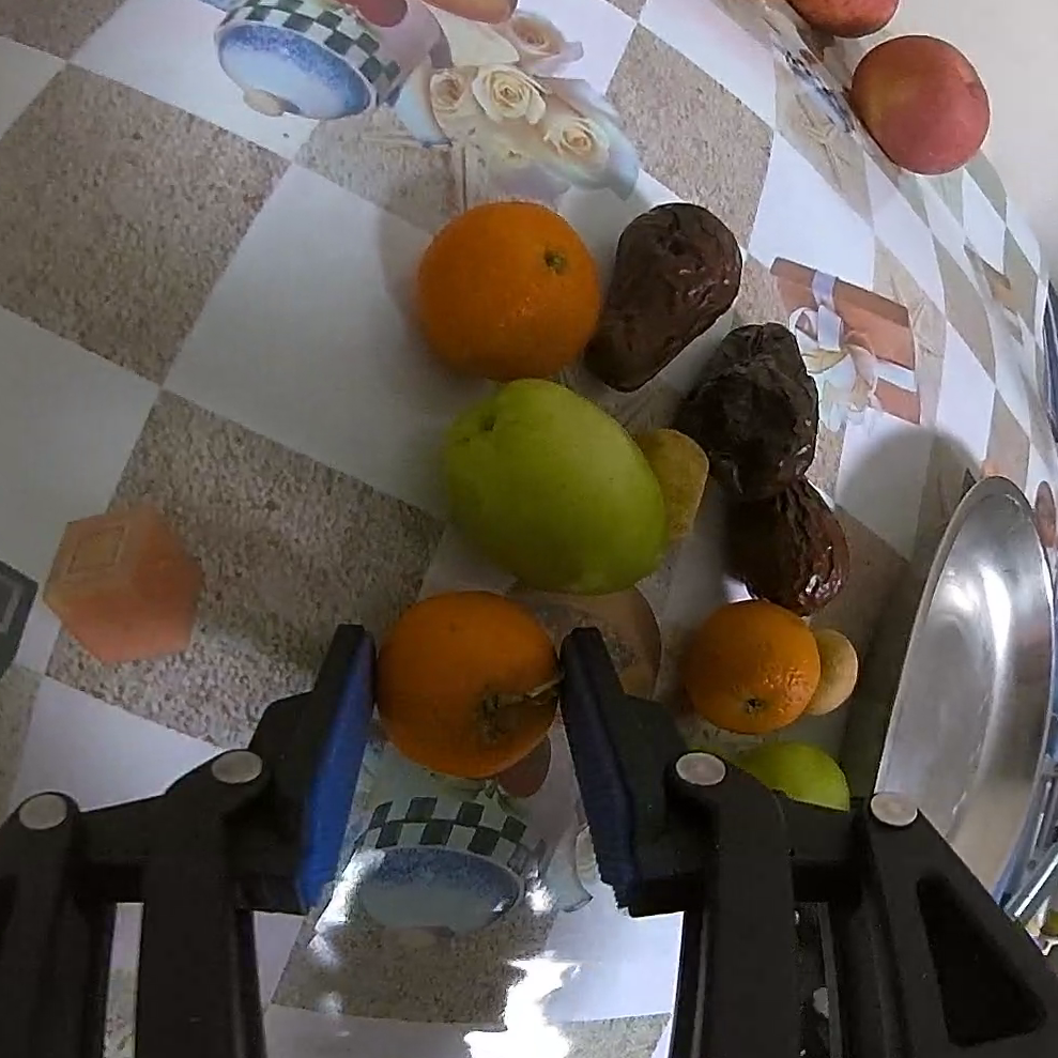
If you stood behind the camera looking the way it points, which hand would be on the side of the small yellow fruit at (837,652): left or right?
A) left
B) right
B)
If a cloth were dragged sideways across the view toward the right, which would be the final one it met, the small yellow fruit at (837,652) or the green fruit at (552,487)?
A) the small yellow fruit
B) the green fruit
A)
